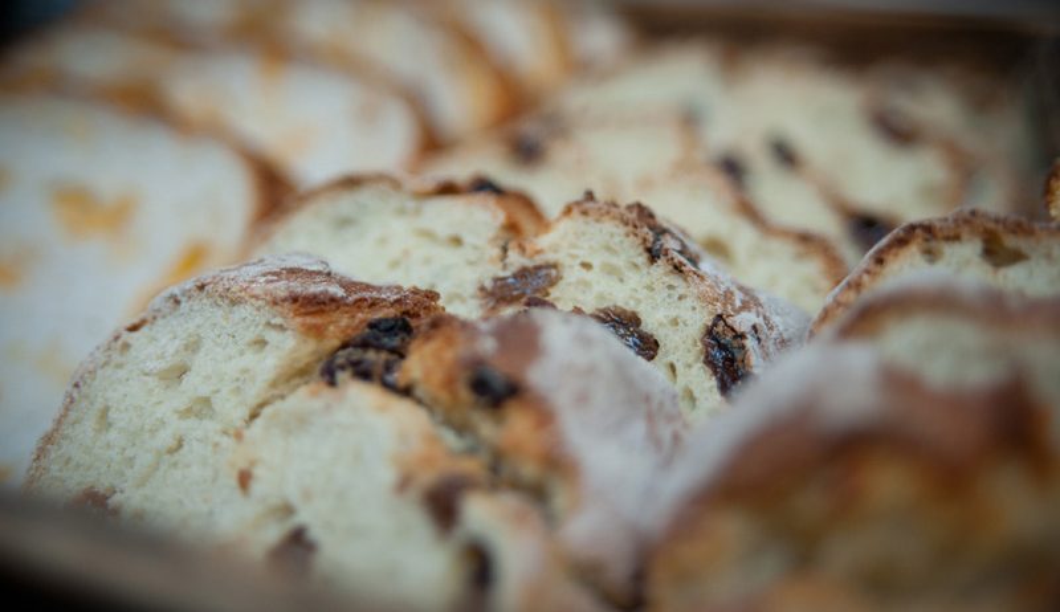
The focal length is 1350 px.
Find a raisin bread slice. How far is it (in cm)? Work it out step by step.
Pixel: (657, 186)
Endpoints: (451, 150), (844, 269)
Span in pixels = sqrt((844 - 451)^2 + (269 - 150)^2) = 411 px
Real span ≈ 10.0 cm
Distance from the camera = focal length * real span / span in pixels = 1350 * 10.0 / 411 = 32.8 cm
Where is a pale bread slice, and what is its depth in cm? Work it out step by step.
Pixel: (553, 274)
Endpoints: (298, 207), (799, 338)
Span in pixels = sqrt((799 - 298)^2 + (338 - 207)^2) = 518 px
Real span ≈ 9.5 cm
Distance from the camera = focal length * real span / span in pixels = 1350 * 9.5 / 518 = 24.8 cm
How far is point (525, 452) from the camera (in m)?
0.197
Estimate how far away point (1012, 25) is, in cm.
40.8
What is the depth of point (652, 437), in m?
0.205
